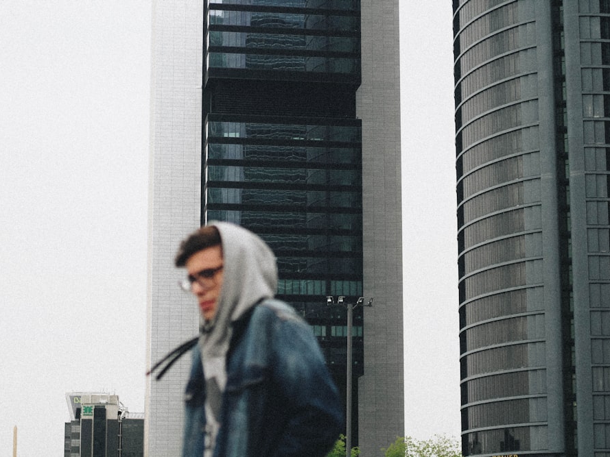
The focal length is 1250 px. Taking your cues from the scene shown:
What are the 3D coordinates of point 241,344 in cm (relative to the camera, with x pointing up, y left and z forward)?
(-48, 26, 518)

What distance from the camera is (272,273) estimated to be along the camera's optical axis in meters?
5.28

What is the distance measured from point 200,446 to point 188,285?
0.69m

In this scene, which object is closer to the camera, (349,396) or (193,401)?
(193,401)

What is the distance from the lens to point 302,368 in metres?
4.98

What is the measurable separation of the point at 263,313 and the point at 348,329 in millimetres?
57568

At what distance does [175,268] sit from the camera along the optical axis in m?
5.51

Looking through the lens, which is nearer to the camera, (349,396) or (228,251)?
(228,251)

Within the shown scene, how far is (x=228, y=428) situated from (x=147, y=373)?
1.80ft

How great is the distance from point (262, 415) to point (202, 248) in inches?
30.1

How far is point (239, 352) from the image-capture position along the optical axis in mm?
5164

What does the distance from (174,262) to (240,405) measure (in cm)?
71

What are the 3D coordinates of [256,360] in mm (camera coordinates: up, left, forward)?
(-538, 195, 5077)

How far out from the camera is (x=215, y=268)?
17.4 ft

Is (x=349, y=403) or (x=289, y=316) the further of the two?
(x=349, y=403)

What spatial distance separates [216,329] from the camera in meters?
5.24

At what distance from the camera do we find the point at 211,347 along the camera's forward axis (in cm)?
527

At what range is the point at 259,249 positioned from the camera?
523 cm

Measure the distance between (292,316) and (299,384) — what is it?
0.94ft

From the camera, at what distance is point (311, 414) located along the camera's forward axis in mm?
4992

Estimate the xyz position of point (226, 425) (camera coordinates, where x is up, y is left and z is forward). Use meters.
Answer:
(-0.81, 0.32, 5.13)
